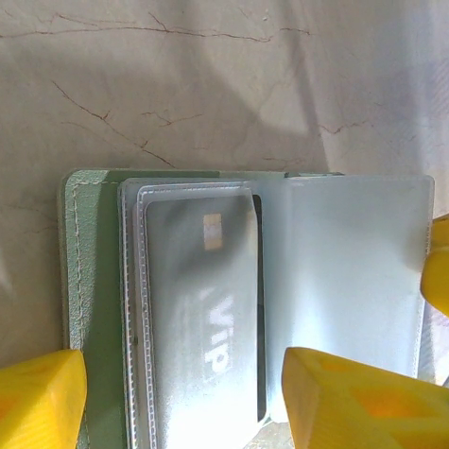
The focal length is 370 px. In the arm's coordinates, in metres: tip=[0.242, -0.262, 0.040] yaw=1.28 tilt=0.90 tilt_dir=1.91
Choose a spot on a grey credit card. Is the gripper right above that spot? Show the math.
Grey credit card: at (199, 302)
Spot straight below the gripper: (152, 358)
Error right in the image ≈ 0.018 m
Error up in the image ≈ 0.013 m
Image right, in the arm's axes = (cos(yaw), sin(yaw)) = (cos(1.28), sin(1.28)) = (0.287, 0.958)
Image up, in the arm's axes = (-sin(yaw), cos(yaw)) = (-0.958, 0.287)
Move = error right · image right + error up · image up = 0.018 · (0.287, 0.958) + 0.013 · (-0.958, 0.287) = (-0.007, 0.021) m
Target = tip + move = (0.242, -0.262) + (-0.007, 0.021) = (0.235, -0.241) m
Distance to move = √((-0.007)² + 0.021²) = 0.022 m
Lined up (within 0.02 m)? 0.022 ≥ 0.02, so no
